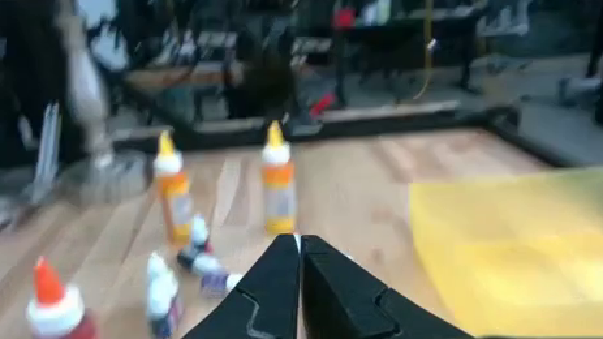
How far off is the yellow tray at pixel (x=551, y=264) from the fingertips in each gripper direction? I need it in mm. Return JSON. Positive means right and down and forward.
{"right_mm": 249, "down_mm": 144, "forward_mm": 236}
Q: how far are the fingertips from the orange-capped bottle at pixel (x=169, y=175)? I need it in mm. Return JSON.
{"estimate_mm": 355}
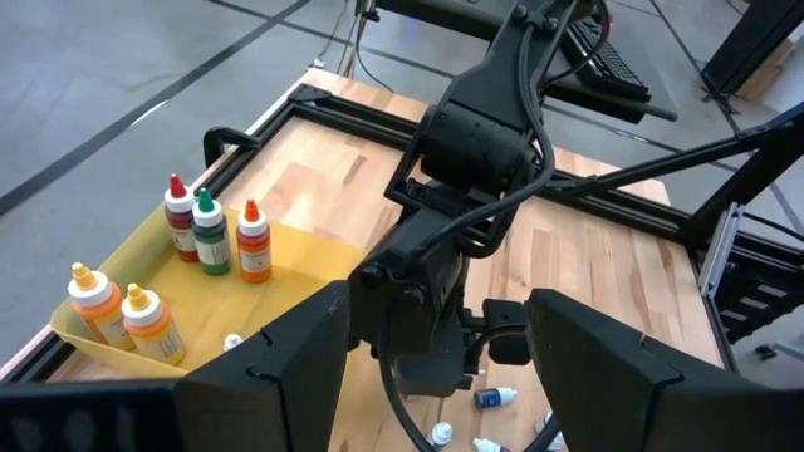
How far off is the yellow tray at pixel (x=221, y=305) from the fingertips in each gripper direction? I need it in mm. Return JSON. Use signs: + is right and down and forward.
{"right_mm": -216, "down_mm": 178, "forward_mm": 298}
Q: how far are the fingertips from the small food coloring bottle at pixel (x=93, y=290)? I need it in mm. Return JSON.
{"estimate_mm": 342}
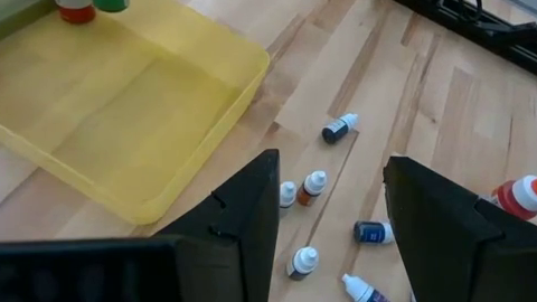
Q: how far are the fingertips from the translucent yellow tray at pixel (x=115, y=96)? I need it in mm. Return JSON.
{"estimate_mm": 312}
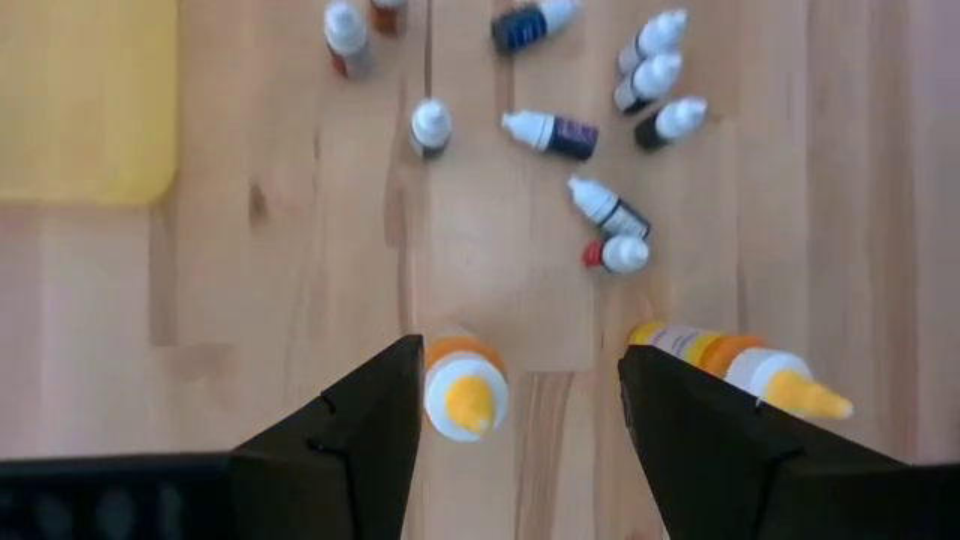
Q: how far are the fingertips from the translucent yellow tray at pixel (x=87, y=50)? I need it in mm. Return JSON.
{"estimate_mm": 255}
